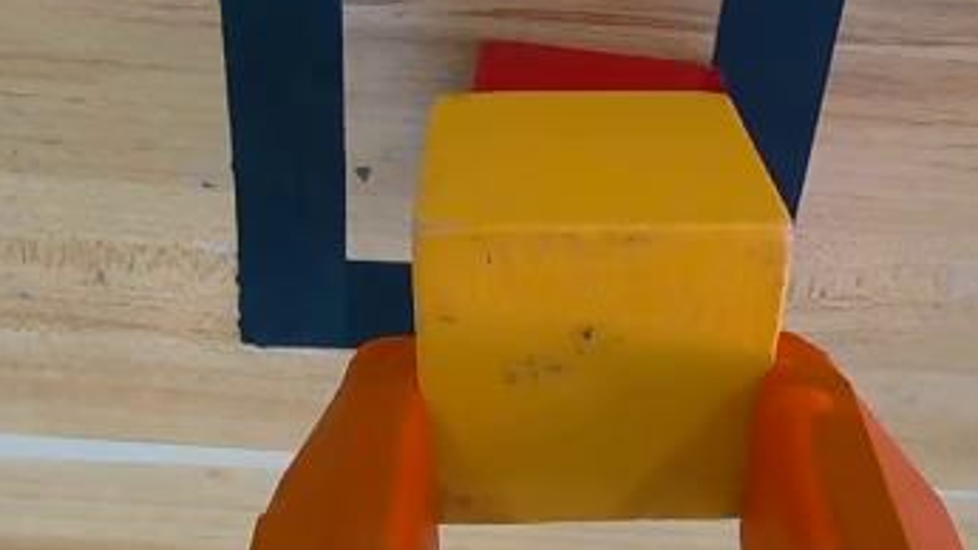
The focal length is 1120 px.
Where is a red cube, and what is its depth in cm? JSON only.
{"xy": [596, 69], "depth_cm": 18.5}
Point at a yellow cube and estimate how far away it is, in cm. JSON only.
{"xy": [596, 301], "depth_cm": 12.2}
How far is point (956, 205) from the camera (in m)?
0.200
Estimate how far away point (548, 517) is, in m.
0.138
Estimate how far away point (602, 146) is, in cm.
13.4
